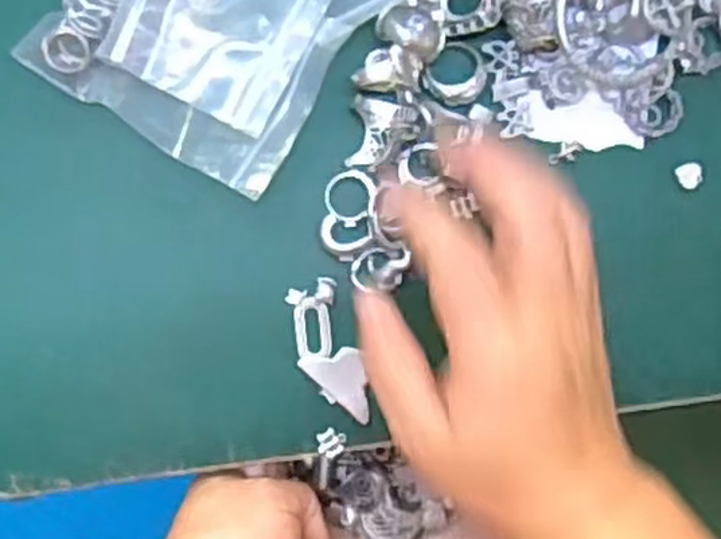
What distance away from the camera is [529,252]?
30.6 centimetres

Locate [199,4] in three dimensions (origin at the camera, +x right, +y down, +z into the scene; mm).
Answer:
(-63, -103, 352)

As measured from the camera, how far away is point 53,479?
368 mm

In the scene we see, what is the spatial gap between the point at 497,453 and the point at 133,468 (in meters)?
0.154

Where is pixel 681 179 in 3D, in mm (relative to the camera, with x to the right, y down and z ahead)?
(129, -36, 390)

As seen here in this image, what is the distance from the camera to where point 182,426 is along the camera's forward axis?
0.373 meters

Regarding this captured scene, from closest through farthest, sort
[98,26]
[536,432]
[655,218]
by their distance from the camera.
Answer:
[536,432], [98,26], [655,218]

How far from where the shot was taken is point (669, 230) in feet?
1.284

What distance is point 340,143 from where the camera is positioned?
37.6 cm

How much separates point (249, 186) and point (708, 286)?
0.193 m

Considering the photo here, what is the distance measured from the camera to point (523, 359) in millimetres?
302

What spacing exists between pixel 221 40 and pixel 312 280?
0.102 m

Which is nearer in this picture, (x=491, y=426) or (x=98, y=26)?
(x=491, y=426)

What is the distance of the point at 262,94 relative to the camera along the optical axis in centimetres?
35.3

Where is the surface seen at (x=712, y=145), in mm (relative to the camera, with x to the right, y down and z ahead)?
(140, -50, 389)

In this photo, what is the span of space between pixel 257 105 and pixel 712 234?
0.193 m

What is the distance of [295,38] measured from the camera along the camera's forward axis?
353 mm

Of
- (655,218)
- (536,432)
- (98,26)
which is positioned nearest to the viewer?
(536,432)

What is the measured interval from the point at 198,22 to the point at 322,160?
7.4 centimetres

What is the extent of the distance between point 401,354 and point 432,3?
0.143m

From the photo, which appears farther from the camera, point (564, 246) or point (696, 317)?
point (696, 317)

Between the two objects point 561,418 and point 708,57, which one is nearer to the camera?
point 561,418

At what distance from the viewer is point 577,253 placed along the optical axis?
1.035 ft
